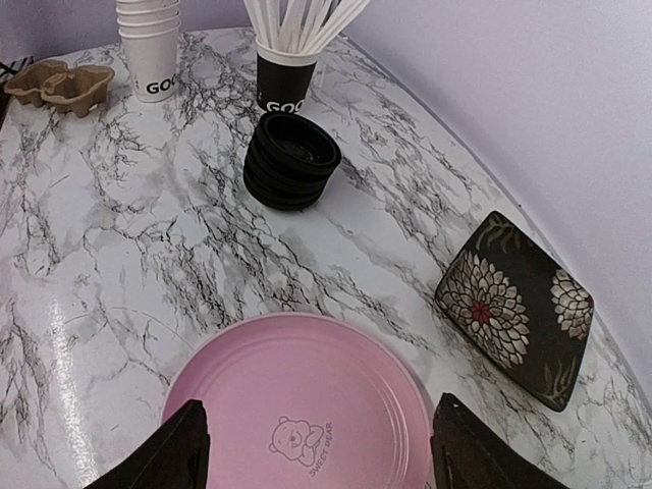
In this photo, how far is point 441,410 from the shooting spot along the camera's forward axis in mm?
90

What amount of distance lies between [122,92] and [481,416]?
2.068 ft

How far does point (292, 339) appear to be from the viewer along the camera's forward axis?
277 mm

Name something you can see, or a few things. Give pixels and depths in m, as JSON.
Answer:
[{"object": "pink plate", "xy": [307, 408], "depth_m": 0.252}]

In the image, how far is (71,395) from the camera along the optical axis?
0.705 feet

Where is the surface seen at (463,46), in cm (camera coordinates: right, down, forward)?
(24.8, -33.5, 50.3)

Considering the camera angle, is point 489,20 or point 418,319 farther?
point 489,20

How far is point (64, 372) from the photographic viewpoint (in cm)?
22.4

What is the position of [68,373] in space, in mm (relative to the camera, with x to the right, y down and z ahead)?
(-205, 108, 224)

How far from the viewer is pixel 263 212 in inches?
14.42

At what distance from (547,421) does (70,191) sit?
1.893 feet

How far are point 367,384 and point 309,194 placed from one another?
0.188 meters

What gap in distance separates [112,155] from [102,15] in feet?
1.460

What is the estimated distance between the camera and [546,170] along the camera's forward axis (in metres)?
0.442

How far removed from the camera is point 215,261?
319 millimetres

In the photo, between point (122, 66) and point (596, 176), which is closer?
point (596, 176)

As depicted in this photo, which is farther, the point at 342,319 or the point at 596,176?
the point at 596,176

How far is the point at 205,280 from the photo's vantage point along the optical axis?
30.5 cm
